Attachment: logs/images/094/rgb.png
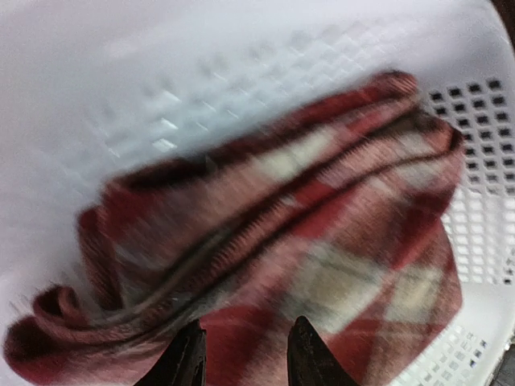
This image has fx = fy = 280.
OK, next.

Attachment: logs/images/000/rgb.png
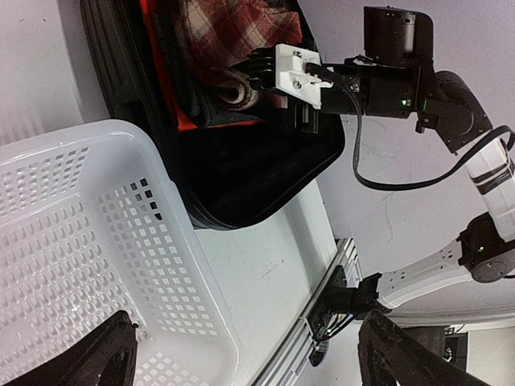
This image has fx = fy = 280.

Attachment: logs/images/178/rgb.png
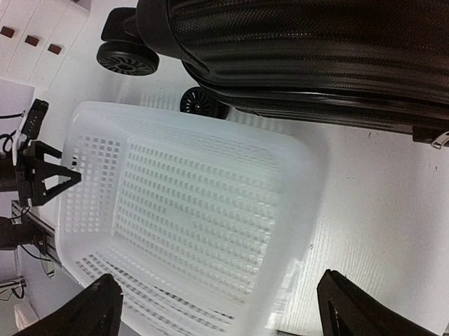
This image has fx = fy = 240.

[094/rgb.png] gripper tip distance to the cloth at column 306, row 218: 5.0 cm
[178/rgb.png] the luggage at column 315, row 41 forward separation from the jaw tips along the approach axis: 4.0 cm
